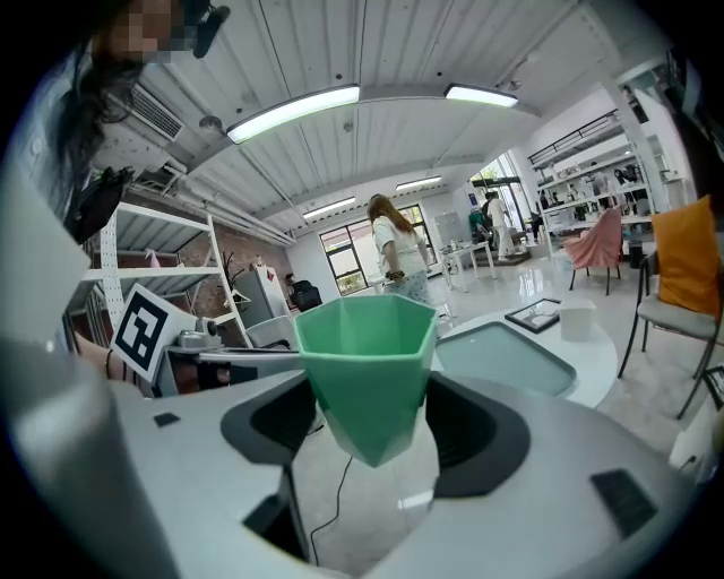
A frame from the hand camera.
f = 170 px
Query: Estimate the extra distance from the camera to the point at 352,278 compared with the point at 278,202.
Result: Depth-wise, the point at 352,278 exceeds the point at 278,202 by 1.77 m.
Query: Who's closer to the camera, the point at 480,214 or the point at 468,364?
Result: Checking the point at 480,214 against the point at 468,364, the one with less depth is the point at 468,364.
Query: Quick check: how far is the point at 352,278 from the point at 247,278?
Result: The straight-line distance between the point at 352,278 and the point at 247,278 is 3.02 m.
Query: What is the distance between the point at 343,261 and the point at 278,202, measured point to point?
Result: Measured in 3D, the distance from the point at 343,261 to the point at 278,202 is 2.25 m.
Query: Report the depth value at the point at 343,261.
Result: The distance from the camera to the point at 343,261 is 4.69 m.
